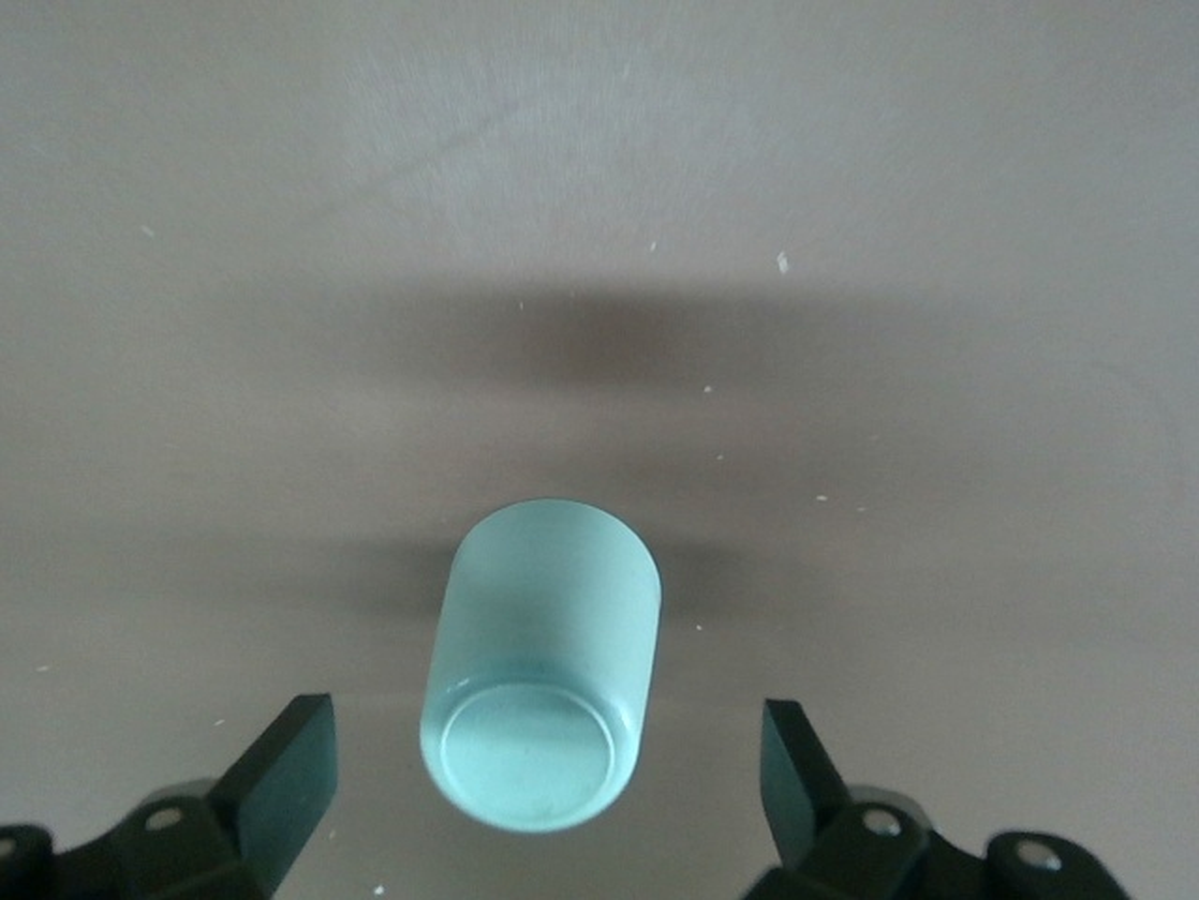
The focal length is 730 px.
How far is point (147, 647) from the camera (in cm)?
26.8
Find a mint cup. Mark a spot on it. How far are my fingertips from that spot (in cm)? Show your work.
Where the fingertips would meet: at (556, 717), depth: about 16.4 cm
Mint cup: at (547, 629), depth: about 18.0 cm
Ahead = object depth - fingertip depth = 18.0 - 16.4 = 1.6 cm
Right of the fingertips: about -0.3 cm
Down from the fingertips: about -1.6 cm
Straight-line distance = sqrt(ahead^2 + right^2 + down^2) = sqrt(1.6^2 + (-0.3)^2 + (-1.6)^2) = 2.3 cm
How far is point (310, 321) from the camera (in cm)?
23.1
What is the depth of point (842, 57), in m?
0.205
